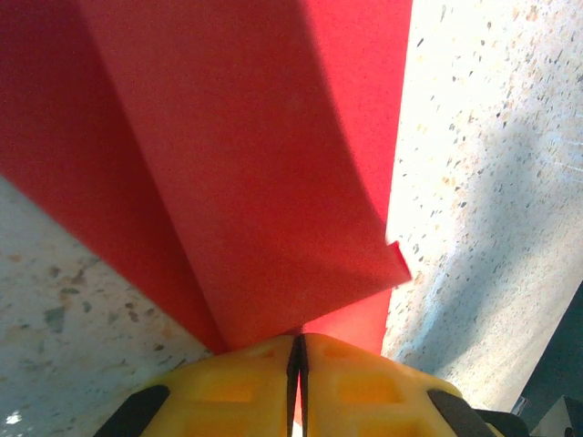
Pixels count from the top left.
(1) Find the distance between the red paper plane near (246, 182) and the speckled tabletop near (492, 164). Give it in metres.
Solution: 0.108
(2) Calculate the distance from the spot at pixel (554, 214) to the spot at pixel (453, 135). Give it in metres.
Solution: 0.171
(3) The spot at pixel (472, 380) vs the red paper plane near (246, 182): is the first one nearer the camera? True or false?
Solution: false
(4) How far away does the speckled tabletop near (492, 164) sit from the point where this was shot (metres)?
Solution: 0.131
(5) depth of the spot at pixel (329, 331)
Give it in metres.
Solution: 0.099
